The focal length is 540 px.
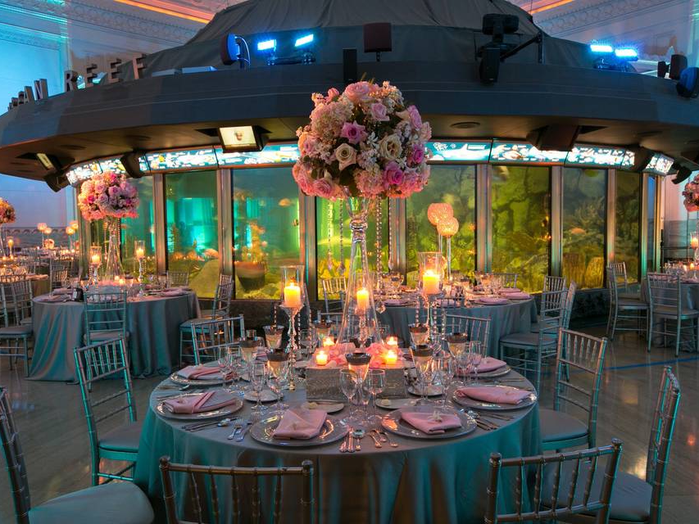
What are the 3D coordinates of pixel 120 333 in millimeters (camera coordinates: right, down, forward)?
(-2484, 779, 5838)

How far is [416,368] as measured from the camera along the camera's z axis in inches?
101

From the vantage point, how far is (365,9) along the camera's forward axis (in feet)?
32.9

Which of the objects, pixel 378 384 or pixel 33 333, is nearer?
pixel 378 384

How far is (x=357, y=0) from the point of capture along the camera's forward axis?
33.3 feet

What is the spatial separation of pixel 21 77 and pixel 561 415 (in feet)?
53.2

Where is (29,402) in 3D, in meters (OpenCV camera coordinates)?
(-3.10, 1.37, 5.22)

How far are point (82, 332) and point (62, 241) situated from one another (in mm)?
10784

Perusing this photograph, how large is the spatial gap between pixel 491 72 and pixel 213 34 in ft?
21.4

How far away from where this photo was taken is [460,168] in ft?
28.0

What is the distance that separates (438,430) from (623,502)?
86 centimetres

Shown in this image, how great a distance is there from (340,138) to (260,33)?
7210 mm

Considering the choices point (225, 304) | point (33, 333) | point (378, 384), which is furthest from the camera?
point (225, 304)

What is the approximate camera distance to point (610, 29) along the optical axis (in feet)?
47.4

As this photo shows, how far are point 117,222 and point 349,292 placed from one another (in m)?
5.03

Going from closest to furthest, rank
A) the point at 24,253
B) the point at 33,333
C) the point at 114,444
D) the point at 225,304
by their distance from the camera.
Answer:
the point at 114,444, the point at 33,333, the point at 225,304, the point at 24,253

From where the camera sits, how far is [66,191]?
1517 cm

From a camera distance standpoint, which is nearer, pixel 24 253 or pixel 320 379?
pixel 320 379

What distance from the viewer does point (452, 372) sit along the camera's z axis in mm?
2647

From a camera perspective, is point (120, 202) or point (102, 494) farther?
point (120, 202)

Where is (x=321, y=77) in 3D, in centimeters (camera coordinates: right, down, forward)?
(-34, -225, 655)

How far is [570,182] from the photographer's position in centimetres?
910

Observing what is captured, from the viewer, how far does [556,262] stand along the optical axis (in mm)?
8995
